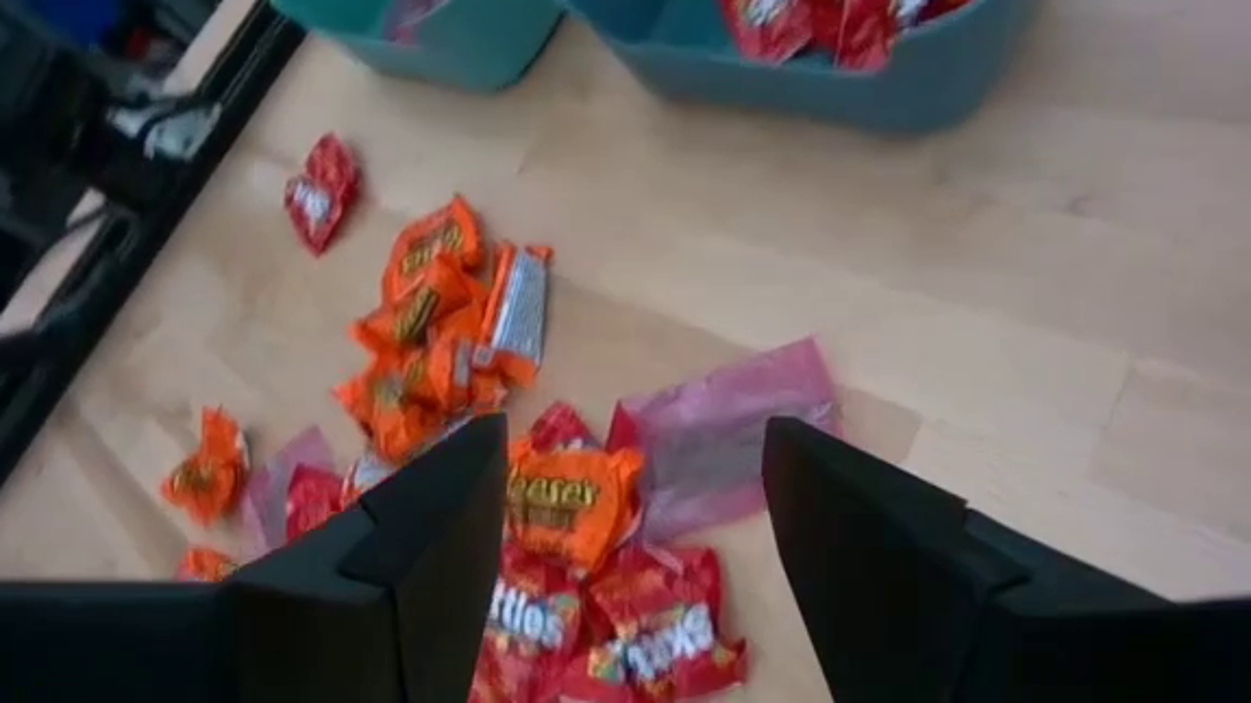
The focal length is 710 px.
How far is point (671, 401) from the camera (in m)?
0.304
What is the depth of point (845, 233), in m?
0.303
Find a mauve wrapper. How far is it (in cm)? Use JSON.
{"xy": [723, 432], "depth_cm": 28.5}
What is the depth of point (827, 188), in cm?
31.6
